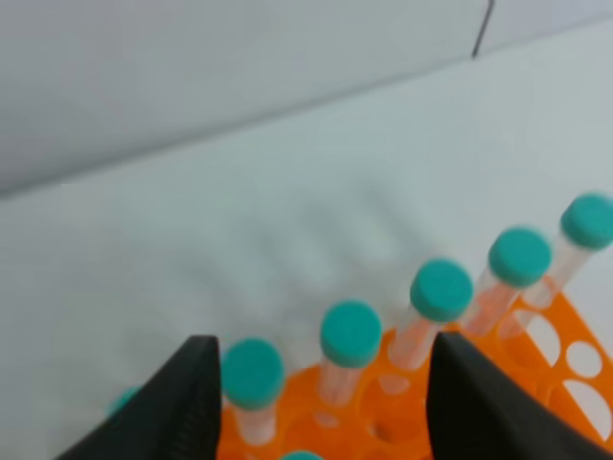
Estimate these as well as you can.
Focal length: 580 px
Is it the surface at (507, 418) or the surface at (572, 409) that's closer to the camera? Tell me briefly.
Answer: The surface at (507, 418), it seems.
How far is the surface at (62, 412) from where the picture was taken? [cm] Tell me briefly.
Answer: Its depth is about 23.5 centimetres.
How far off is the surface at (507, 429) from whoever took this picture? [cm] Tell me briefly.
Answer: About 8.5 centimetres.
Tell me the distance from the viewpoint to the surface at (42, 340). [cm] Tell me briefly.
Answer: About 24.9 centimetres from the camera.
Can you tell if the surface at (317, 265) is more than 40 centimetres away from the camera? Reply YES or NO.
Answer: NO
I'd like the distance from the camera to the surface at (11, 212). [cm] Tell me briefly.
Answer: I'd estimate 28.0 centimetres.
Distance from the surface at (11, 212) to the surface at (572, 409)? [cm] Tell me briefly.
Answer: Around 26.7 centimetres, point to point.
